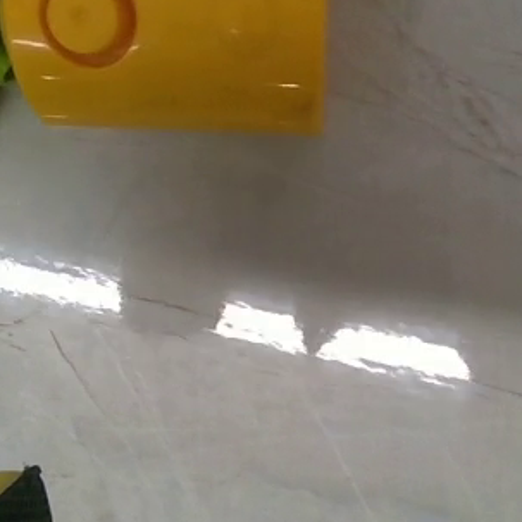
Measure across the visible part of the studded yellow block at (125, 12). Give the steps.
Real size ≈ 4.3 cm
Edge pixels: (2, 9), (325, 19)
Size in pixels = √((325 − 2)² + (19 − 9)²) = 323 px
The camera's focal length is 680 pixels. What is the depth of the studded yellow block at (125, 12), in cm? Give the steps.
Depth = focal length × real size ÷ size in pixels = 680 × 4.3 ÷ 323 = 9.1 cm
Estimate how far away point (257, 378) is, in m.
0.138
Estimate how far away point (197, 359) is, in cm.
13.7
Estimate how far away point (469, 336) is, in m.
0.132
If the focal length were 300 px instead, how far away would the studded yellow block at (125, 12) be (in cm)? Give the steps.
Depth = focal length × real size ÷ size in pixels = 300 × 4.3 ÷ 323 = 4.0 cm
